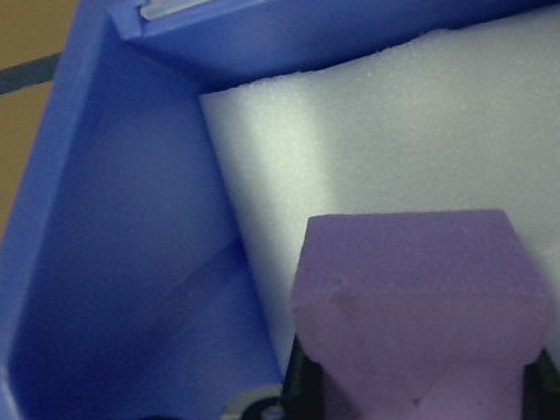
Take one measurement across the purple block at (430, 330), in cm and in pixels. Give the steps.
Real span ≈ 5.4 cm
Endpoints: (297, 330), (547, 330)
Apparent span = 547 - 297 = 250 px
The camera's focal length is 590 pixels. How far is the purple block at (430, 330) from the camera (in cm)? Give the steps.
Distance = focal length * real span / apparent span = 590 * 5.4 / 250 = 12.7 cm
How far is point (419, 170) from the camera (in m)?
0.203
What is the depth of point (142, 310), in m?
0.156
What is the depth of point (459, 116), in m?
0.198
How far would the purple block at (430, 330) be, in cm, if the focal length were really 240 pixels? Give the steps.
Distance = focal length * real span / apparent span = 240 * 5.4 / 250 = 5.2 cm
